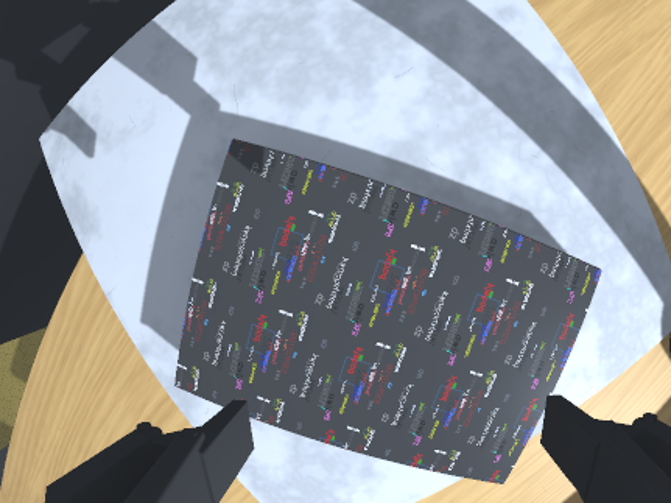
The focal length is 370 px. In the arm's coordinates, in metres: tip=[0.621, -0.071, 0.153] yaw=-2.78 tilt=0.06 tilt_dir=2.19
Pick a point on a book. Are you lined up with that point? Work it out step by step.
Book: at (375, 316)
Going straight down, the gripper lands at: (390, 342)
Error right in the image ~ -0.007 m
Error up in the image ~ 0.015 m
Image right, in the arm's axes = (cos(yaw), sin(yaw)) = (cos(-2.78), sin(-2.78)) = (-0.935, -0.354)
Image up, in the arm's axes = (-sin(yaw), cos(yaw)) = (0.354, -0.935)
Move = error right * image right + error up * image up = -0.007 * (-0.935, -0.354) + 0.015 * (0.354, -0.935) = (0.012, -0.012) m
Goal = tip + move = (0.621, -0.071) + (0.012, -0.012) = (0.633, -0.083) m
Length of the move = sqrt(0.012**2 + (-0.012)**2) = 0.017 m
Lined up (within 0.02 m)? 0.017 < 0.02, so yes
